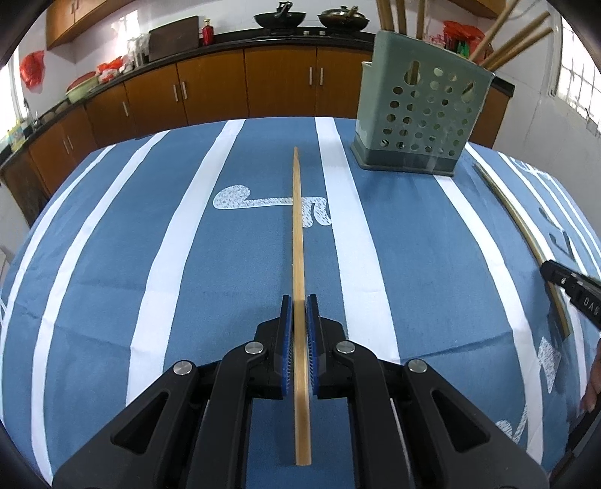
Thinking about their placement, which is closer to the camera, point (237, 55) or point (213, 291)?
point (213, 291)

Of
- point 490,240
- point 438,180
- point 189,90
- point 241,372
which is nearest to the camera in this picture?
point 241,372

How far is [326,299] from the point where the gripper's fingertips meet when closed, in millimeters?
17

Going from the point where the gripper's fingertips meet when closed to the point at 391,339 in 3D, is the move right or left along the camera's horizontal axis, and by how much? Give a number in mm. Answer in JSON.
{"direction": "right", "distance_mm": 53}

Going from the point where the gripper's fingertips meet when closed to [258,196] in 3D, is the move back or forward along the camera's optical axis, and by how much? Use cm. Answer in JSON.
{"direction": "forward", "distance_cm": 6.4}

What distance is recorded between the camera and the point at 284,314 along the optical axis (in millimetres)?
99

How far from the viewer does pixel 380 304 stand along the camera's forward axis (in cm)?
13.3

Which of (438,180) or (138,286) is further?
(438,180)

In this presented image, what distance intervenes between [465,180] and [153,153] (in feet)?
1.375

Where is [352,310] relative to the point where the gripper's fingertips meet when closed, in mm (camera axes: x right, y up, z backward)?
(31, -4, 0)

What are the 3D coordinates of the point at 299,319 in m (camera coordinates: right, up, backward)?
(0.000, -0.039, -0.117)

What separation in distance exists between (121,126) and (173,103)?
43.4cm

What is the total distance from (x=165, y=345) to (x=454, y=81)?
12.21 inches

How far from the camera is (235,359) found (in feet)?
0.226

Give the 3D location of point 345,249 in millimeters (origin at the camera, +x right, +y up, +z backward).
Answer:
(32, -3, -160)

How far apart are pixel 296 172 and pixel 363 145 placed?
78 millimetres

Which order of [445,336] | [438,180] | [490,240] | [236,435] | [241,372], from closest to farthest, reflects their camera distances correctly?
[236,435]
[241,372]
[445,336]
[490,240]
[438,180]

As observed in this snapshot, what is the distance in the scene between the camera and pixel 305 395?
0.308ft

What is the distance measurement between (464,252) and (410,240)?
2.10 inches

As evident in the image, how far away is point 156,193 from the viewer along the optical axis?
0.202 meters

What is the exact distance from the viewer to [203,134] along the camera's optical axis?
28.5 cm

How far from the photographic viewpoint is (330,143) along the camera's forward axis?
26.1cm

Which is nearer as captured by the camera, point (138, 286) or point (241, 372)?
point (241, 372)

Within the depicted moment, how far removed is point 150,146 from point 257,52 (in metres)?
1.049

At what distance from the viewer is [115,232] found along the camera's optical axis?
0.167 meters

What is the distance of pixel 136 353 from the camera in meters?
0.105

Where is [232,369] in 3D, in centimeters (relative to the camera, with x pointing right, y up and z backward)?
(-2.1, -4.0, -6.4)
